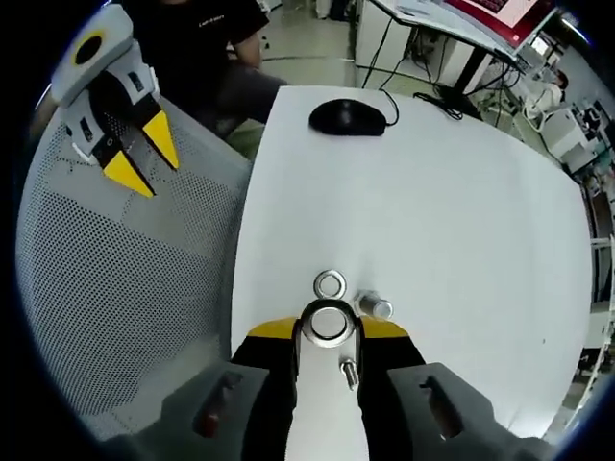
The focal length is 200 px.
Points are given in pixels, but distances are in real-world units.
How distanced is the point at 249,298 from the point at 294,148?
0.206 meters

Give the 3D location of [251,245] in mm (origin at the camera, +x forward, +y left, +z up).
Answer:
(234, 79, -18)

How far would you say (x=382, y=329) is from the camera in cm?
8.8

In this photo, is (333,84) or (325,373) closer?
(325,373)

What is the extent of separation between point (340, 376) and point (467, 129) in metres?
0.460

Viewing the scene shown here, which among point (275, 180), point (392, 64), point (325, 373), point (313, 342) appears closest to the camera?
point (313, 342)

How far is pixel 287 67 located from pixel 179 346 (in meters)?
2.017

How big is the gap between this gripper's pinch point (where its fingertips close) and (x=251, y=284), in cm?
13.0

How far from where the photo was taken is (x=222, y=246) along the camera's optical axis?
24.4 cm

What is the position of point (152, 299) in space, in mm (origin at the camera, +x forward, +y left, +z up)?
(150, 173, -72)

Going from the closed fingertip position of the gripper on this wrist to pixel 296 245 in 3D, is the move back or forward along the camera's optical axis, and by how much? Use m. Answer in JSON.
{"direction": "forward", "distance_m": 0.104}

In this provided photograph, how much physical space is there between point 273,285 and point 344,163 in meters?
0.178

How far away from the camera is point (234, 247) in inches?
10.31

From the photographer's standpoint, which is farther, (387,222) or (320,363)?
(387,222)

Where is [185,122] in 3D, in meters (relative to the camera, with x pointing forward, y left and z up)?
(0.164, 0.144, 0.119)

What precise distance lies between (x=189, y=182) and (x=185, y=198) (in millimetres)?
18

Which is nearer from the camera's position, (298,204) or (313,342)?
(313,342)

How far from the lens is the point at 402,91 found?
118.9 centimetres

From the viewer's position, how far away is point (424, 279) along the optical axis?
21.6 centimetres

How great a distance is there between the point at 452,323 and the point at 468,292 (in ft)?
0.156

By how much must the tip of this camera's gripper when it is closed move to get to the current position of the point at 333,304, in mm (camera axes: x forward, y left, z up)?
(0, 0, 6)

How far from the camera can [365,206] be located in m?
0.241

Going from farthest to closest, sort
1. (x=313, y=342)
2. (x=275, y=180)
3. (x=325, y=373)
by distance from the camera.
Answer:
(x=275, y=180) → (x=325, y=373) → (x=313, y=342)

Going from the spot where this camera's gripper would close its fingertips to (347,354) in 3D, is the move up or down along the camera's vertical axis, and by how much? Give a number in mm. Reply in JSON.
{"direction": "down", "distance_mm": 86}

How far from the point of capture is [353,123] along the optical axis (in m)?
0.253

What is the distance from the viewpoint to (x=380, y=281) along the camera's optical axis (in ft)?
0.716

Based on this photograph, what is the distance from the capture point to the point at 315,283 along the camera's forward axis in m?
0.219
